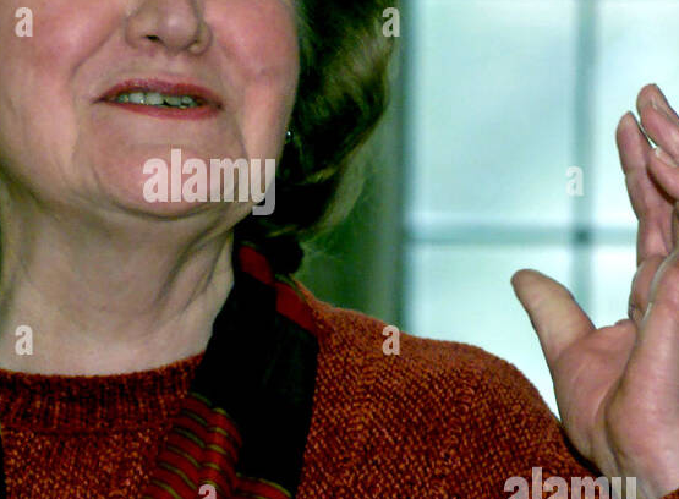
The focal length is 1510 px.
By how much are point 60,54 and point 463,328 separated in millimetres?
1703

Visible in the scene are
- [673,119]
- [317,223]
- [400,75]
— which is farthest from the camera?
[400,75]

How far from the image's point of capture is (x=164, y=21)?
40.7 inches

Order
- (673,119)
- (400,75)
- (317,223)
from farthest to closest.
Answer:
(400,75) → (317,223) → (673,119)

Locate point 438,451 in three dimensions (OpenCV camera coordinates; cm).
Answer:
(7, 15, 110)

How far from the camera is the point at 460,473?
1.10 metres

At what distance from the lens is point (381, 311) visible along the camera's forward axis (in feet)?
8.36

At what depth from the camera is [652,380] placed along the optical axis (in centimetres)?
100

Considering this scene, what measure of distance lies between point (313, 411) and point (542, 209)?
1.62m

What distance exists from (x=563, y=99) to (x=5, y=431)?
1.71 m

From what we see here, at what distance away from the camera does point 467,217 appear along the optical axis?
2669mm

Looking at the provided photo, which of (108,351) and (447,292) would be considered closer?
(108,351)

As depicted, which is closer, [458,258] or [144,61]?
[144,61]

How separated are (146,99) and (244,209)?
0.38ft

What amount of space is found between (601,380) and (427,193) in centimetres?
162

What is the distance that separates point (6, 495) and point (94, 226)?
8.1 inches

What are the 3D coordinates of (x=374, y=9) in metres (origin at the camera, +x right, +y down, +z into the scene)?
(0.03, -0.20, 1.28)

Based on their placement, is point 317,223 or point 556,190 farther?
point 556,190

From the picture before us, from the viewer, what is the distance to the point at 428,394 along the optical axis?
1.13 metres

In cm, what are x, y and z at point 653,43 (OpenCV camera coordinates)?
(54, -36, 269)

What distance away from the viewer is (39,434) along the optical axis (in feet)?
3.66

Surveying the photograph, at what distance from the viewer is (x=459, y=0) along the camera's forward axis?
2.65 meters

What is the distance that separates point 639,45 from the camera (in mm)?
2681
